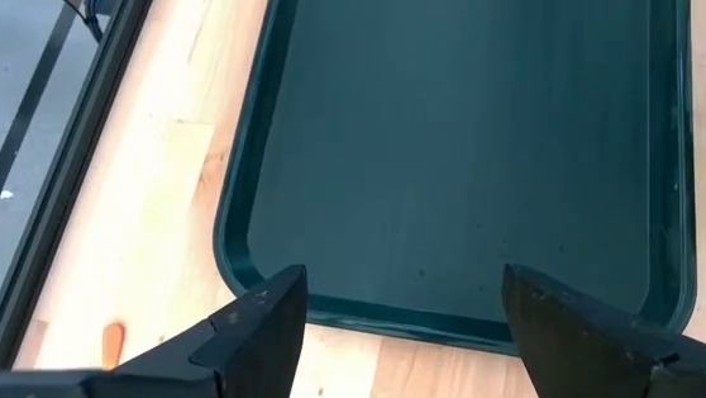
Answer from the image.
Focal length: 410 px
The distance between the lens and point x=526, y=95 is 0.344 meters.
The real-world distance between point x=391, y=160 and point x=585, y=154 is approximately 0.156 meters.
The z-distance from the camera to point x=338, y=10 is 0.396 meters.
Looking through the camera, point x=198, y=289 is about 0.345 meters away.
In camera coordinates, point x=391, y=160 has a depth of 0.348 meters.
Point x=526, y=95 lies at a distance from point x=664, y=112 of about 0.107 meters.
